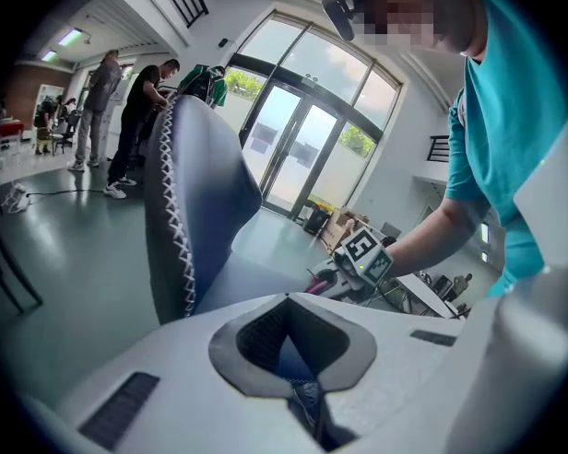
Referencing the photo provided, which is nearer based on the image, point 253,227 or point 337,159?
point 253,227

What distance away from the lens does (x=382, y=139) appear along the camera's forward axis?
2.327 m

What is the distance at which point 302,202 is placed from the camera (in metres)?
2.810

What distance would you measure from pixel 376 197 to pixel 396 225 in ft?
3.383

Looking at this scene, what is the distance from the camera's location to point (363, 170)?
263.8 cm

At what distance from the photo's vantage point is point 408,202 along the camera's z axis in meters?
2.721

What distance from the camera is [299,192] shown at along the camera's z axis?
278.2 centimetres

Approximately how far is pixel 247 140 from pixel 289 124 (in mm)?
830

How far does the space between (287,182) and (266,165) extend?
0.521 metres

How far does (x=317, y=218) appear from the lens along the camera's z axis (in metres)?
2.644

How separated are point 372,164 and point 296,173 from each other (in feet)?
5.285

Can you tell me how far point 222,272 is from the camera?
1.354 ft

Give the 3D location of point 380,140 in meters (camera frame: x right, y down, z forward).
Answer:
(2.082, -1.871, 2.369)

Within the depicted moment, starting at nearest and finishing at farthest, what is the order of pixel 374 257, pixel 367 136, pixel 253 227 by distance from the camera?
pixel 374 257 < pixel 253 227 < pixel 367 136

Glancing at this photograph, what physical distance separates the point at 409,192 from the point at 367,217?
1.500 m

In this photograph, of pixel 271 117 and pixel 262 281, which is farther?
pixel 271 117

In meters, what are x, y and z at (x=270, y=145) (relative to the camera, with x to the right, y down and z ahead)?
(-0.251, -1.527, 2.395)

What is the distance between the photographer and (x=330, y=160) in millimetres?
2580

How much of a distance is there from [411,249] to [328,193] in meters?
2.759

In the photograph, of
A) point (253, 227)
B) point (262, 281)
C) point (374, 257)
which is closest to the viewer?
point (374, 257)

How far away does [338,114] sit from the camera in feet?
7.218

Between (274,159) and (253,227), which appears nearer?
(253,227)

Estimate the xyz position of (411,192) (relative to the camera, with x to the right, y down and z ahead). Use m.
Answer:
(3.087, -0.841, 2.625)
